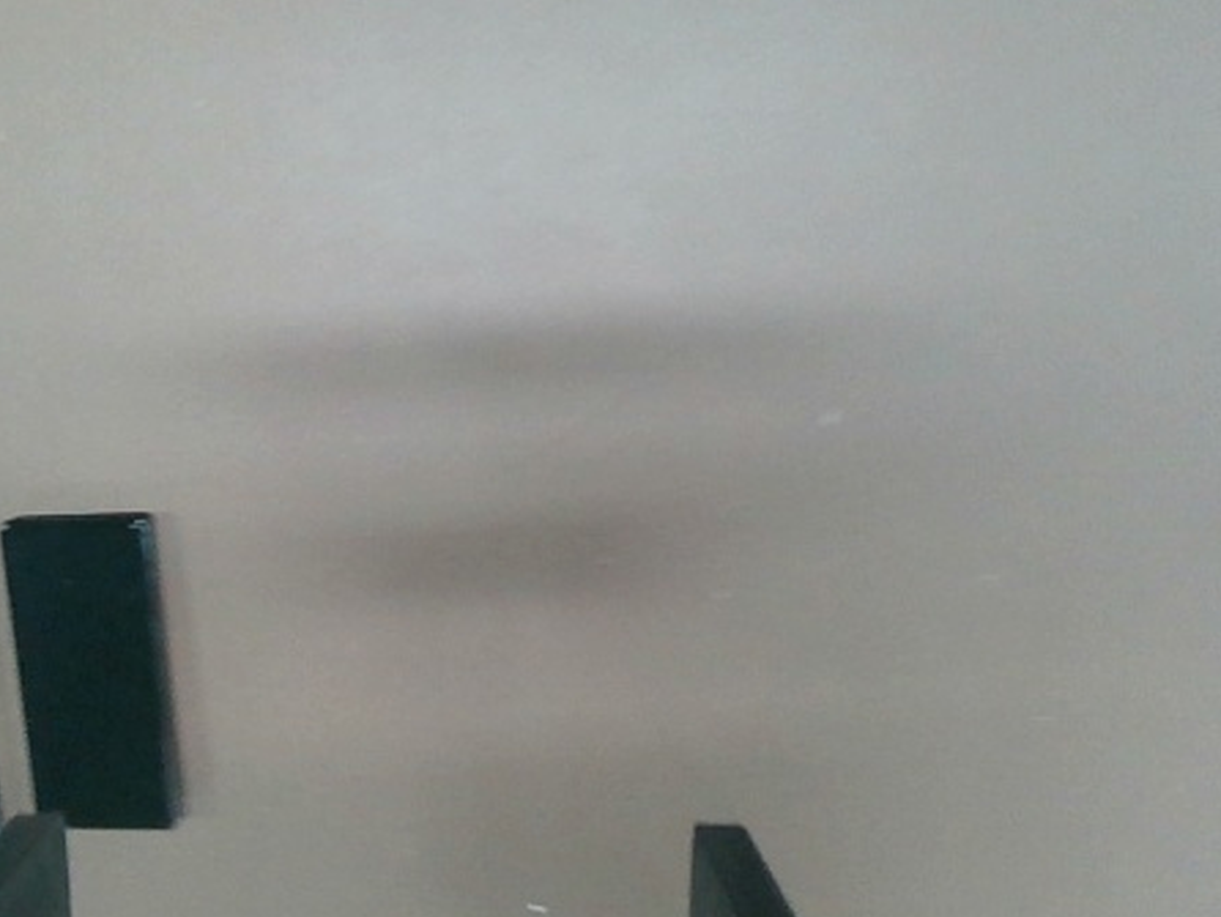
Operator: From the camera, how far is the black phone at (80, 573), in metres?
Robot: about 0.498 m
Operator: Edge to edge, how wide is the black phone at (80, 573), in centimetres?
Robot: about 7.3 cm
